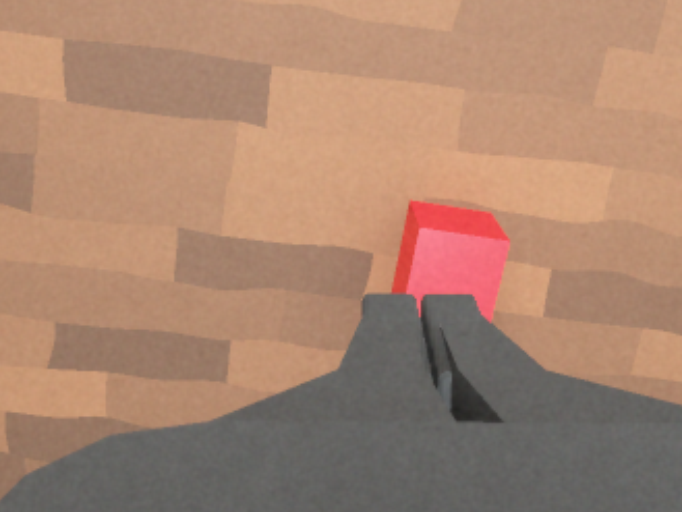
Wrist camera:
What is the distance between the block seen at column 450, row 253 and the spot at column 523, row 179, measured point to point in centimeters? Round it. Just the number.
6
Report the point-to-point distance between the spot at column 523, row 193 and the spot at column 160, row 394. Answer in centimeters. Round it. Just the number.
19
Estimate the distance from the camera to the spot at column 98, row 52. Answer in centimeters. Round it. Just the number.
33
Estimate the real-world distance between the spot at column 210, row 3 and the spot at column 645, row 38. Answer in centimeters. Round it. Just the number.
18
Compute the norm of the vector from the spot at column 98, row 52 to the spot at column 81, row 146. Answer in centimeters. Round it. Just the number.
4
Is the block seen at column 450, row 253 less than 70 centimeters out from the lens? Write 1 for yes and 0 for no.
1
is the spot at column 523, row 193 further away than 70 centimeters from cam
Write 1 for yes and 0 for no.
0
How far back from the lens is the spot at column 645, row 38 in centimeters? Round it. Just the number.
33
